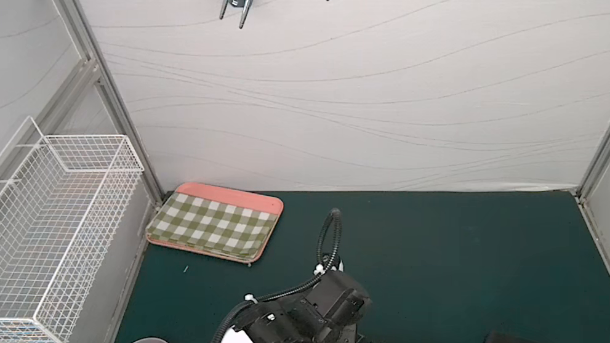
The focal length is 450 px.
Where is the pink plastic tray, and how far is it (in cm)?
(214, 194), 123.2 cm
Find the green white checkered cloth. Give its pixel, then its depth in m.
(200, 224), 1.162 m
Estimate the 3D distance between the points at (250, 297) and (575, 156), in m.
0.991
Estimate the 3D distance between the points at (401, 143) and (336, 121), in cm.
18.1
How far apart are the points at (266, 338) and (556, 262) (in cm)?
82.1
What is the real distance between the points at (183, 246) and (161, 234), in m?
0.069
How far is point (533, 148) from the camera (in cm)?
117.0
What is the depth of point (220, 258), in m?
1.107
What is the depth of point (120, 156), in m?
0.754
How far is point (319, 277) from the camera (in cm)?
58.4
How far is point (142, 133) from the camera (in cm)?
111.5
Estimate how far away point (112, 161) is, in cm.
72.5
